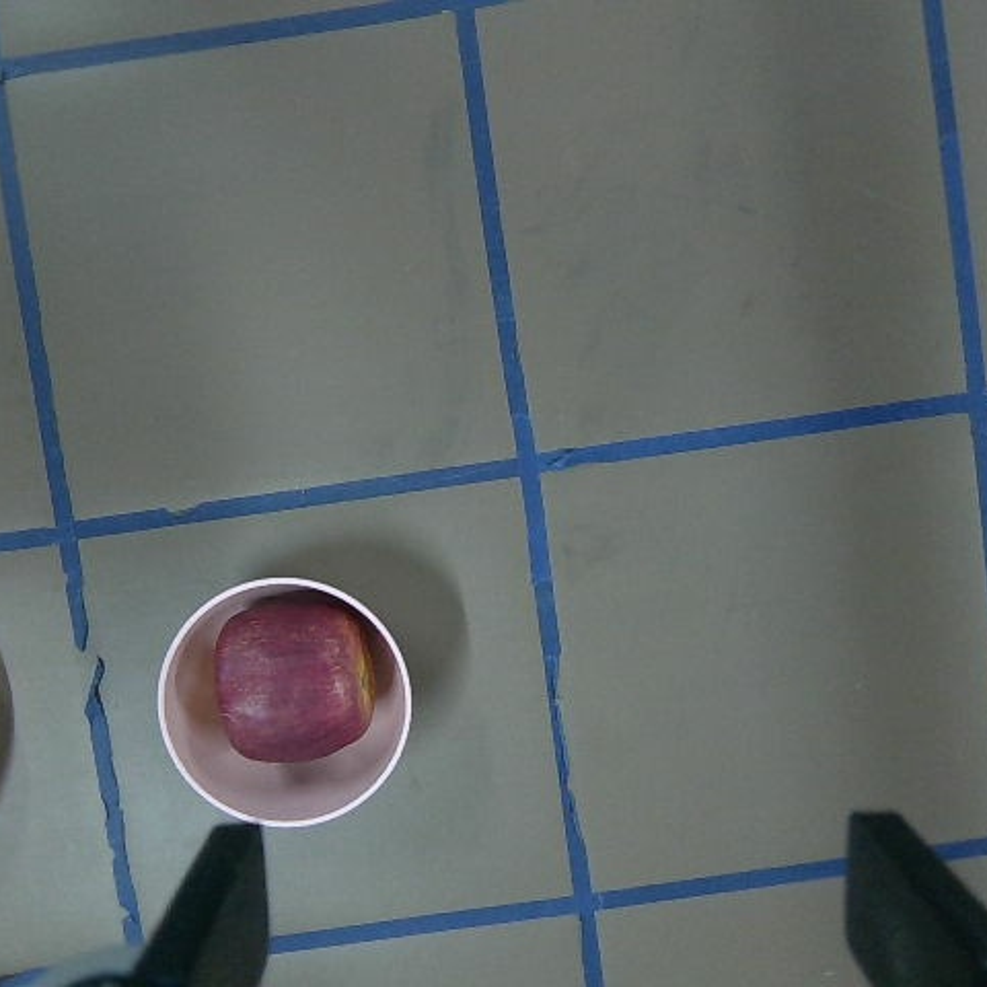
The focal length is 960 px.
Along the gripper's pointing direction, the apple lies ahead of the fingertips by 29.2 cm.
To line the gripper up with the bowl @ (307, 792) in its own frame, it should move 10.2 cm left and 12.7 cm down.
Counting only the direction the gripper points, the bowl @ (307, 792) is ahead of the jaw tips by 31.4 cm.
